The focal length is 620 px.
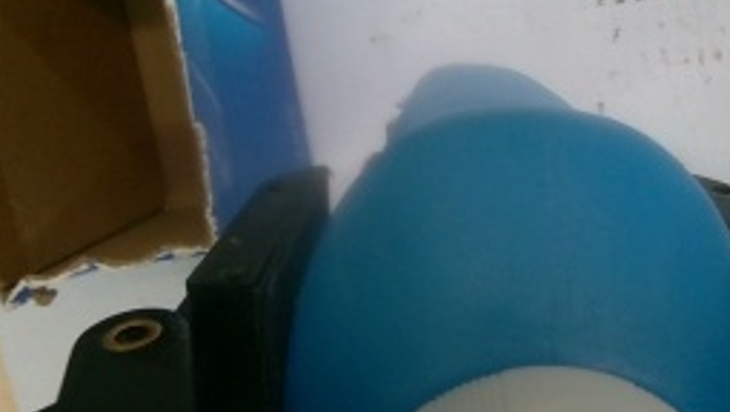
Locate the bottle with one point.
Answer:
(519, 273)

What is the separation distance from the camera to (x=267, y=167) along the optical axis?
29.8 centimetres

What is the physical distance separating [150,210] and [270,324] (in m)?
0.323

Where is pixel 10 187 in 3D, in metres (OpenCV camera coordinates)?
(-0.141, -0.008, 0.265)

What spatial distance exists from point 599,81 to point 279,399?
33.7 centimetres

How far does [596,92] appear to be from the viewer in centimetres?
36.3

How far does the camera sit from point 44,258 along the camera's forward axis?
11.04 inches

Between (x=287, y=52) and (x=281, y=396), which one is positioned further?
(x=287, y=52)

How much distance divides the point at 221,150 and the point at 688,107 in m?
0.280

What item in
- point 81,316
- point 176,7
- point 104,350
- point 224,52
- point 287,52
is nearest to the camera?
point 104,350

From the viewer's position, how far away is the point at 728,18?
1.132 feet

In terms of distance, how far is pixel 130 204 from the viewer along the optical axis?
35.6 cm

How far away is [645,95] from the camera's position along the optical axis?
0.360 metres

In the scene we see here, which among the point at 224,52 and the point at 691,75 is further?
the point at 691,75

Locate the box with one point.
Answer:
(41, 72)

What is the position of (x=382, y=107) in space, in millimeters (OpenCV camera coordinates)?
(11, -60, 378)

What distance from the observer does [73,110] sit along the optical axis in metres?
0.317

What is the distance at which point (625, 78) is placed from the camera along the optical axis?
359 millimetres

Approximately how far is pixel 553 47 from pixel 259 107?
181mm
